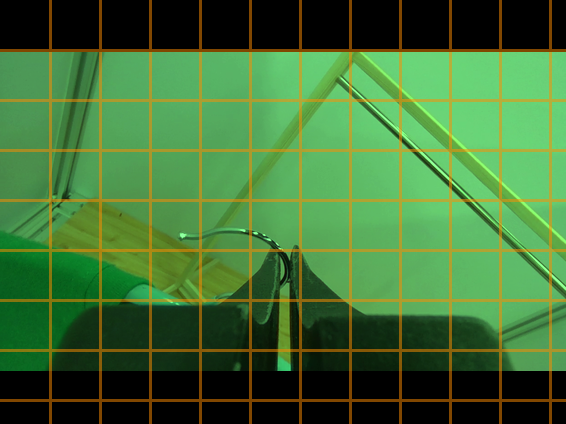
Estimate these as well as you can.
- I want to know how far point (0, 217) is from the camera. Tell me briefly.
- 0.557 m from the camera.
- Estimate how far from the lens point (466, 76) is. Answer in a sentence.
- It's about 0.480 m away.
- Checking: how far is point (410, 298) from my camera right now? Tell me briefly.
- Depth: 0.809 m.
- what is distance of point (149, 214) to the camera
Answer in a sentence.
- I'd say 0.732 m.
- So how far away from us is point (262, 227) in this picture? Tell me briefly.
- Depth: 0.710 m.
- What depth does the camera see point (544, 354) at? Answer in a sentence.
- The camera is 0.743 m from point (544, 354).
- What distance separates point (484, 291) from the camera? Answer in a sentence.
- That's 0.760 m.
